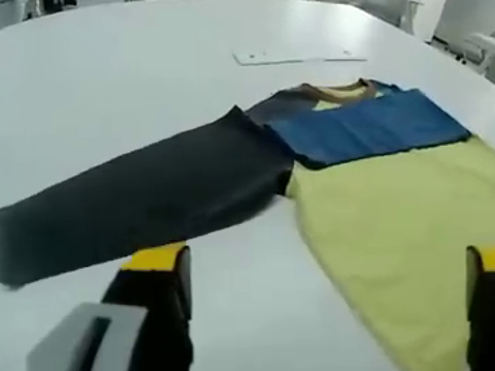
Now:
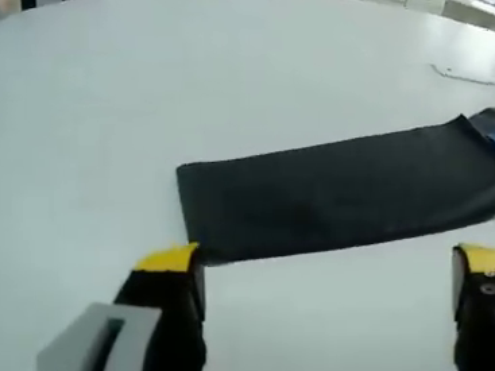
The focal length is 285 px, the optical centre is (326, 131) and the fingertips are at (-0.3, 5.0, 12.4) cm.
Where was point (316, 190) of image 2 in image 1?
[81, 215]
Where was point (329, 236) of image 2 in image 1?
[96, 254]
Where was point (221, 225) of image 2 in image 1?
[23, 261]
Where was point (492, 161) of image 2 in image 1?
[262, 153]
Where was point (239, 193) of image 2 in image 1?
[31, 228]
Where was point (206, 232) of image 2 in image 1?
[13, 269]
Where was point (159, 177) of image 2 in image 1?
out of view
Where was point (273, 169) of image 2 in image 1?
[57, 200]
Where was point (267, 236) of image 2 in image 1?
[53, 264]
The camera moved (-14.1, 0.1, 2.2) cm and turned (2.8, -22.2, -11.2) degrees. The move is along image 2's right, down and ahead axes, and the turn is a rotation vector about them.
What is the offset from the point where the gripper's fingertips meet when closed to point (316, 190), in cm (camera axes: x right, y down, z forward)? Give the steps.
Same point in image 1: (81, 215)
Lens distortion: too large to triangulate
Depth by eye ≈ 21.7 cm
Right of the camera = (x − centre x) × depth ÷ focal length = (316 − 326) × 21.7 ÷ 285 = -0.8 cm
Down from the camera = (y − centre y) × depth ÷ focal length = (190 − 131) × 21.7 ÷ 285 = 4.5 cm
From the fingertips = (right, down, depth) − fingertips = (-0.8, 4.5, 21.7) − (-0.3, 5.0, 12.4) = (-0.5, -0.5, 9.3) cm
Between the fingers? no
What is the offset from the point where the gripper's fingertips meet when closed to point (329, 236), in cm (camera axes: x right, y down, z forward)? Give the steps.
Same point in image 1: (96, 254)
Lens distortion: too large to triangulate
Depth by eye ≈ 18.5 cm
Right of the camera ≈ 0.2 cm
Down from the camera ≈ 7.2 cm
From the fingertips = (right, down, depth) − fingertips = (0.2, 7.2, 18.5) − (-0.3, 5.0, 12.4) = (0.5, 2.2, 6.1) cm
Between the fingers? no
